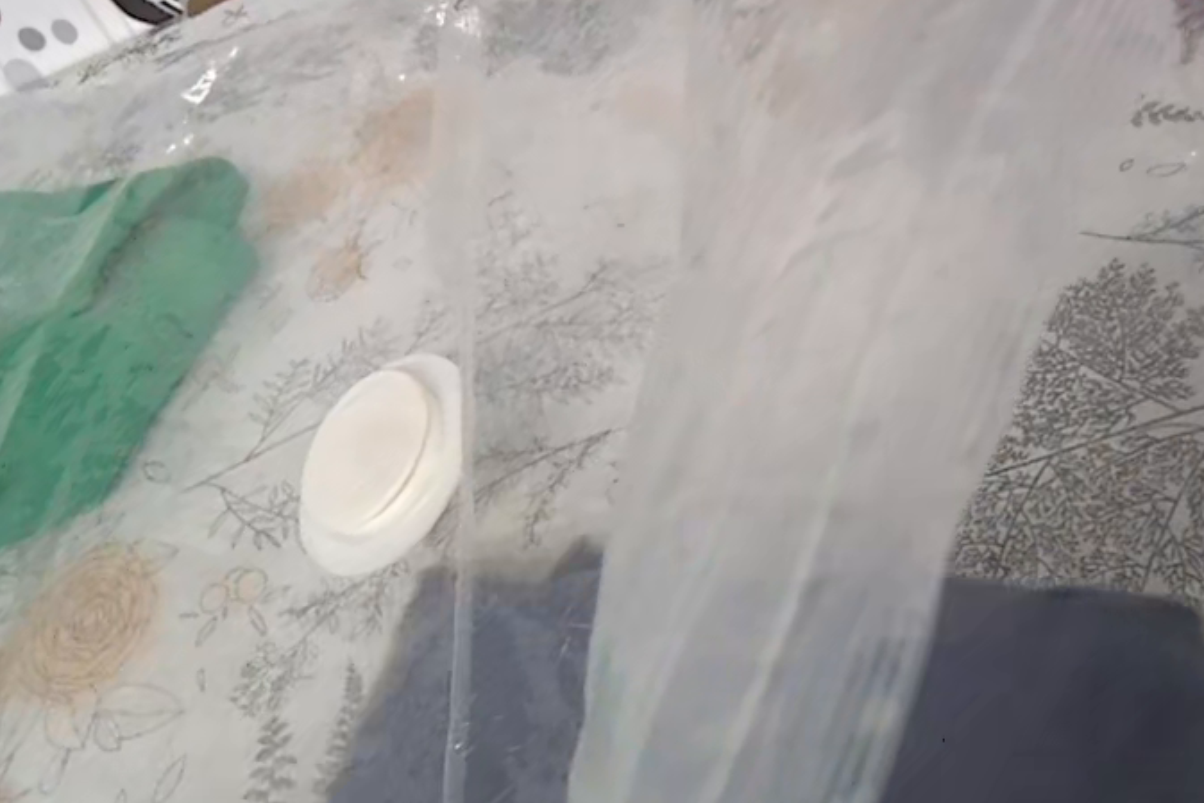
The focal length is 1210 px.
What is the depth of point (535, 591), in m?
0.29
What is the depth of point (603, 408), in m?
0.31
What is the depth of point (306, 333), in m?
0.36
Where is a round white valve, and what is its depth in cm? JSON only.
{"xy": [385, 464], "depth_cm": 32.4}
